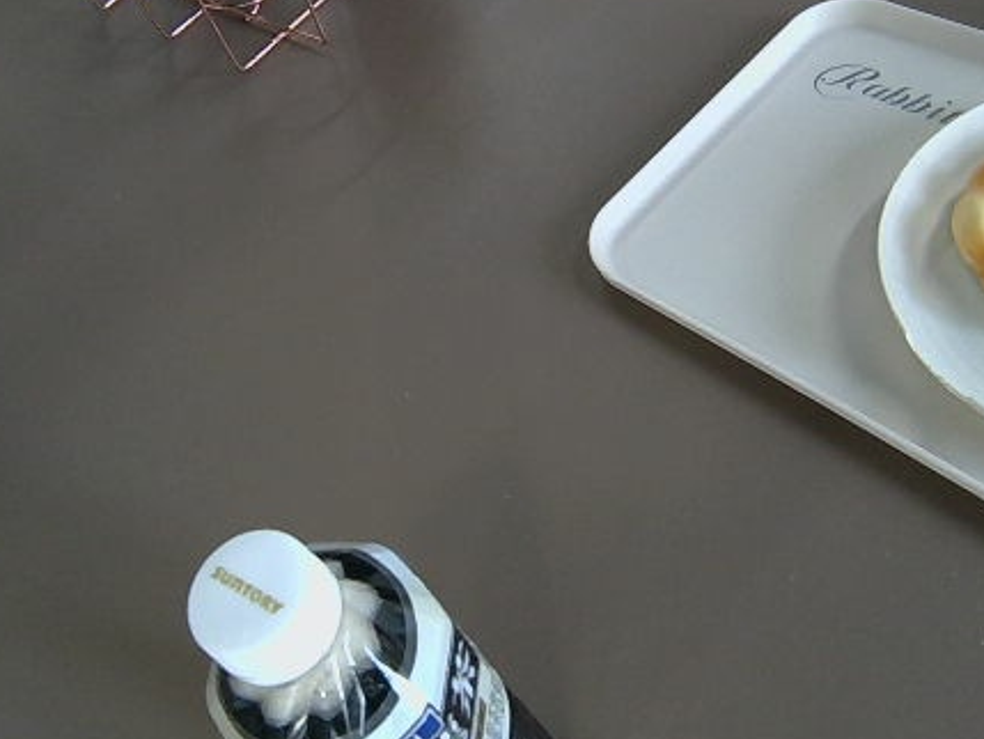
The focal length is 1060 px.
Measure the width of the cap located at (x=264, y=595) from the image. In inches, please. Format: JSON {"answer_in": 1.3}
